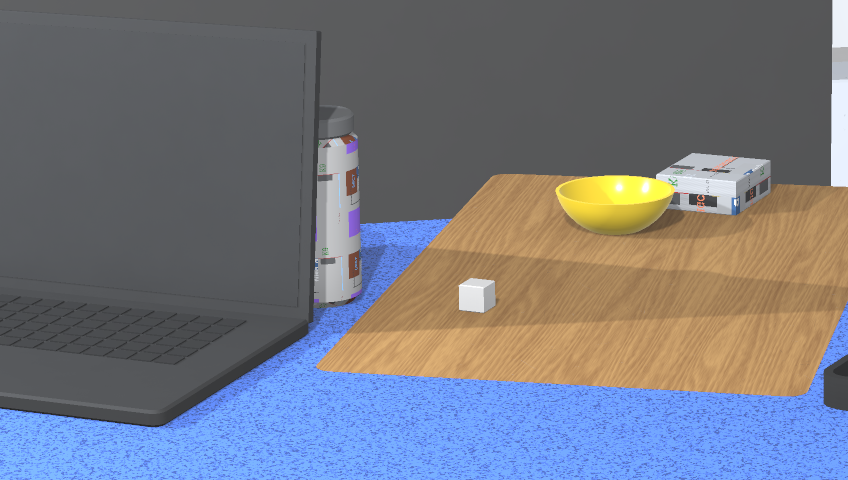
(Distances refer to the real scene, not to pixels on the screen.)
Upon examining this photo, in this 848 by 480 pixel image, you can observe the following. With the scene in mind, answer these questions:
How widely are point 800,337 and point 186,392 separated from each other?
451 millimetres

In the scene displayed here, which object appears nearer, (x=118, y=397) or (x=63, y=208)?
(x=118, y=397)

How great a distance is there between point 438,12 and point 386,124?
0.114 metres

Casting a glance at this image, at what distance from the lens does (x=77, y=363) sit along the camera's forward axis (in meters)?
2.254

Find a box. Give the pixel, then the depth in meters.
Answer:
(717, 183), 2.642 meters

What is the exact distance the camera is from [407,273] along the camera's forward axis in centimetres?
249.9

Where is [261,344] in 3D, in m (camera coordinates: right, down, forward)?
(-0.115, 0.074, 2.287)

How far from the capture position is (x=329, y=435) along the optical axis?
2.127 m

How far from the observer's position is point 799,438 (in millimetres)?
2098

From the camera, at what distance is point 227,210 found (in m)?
2.360

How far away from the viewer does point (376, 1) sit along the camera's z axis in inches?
115.35

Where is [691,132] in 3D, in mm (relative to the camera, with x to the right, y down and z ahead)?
(249, -100, 3004)

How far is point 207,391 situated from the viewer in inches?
86.82

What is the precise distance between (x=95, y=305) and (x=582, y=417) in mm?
428

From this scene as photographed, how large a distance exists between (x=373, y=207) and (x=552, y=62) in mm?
213

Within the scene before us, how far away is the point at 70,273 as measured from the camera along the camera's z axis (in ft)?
7.939

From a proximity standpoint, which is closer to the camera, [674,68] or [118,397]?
[118,397]

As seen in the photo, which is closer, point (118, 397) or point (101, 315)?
point (118, 397)
